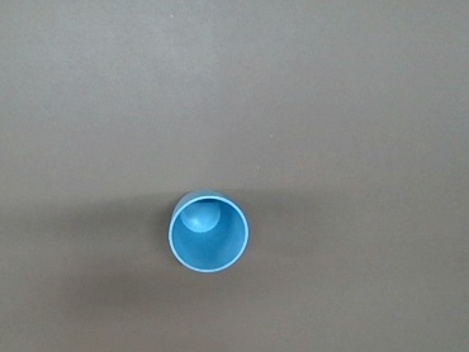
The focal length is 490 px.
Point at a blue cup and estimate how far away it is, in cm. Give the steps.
Pixel: (208, 232)
Endpoints: (169, 232), (247, 232)
Size in pixels = 247 - 169 = 78 px
Actual size ≈ 8.9 cm
Distance from the camera = focal length × actual size / size in pixels = 490 × 8.9 / 78 = 55.9 cm
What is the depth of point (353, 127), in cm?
55.7
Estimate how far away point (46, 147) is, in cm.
55.2
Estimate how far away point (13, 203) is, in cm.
56.4
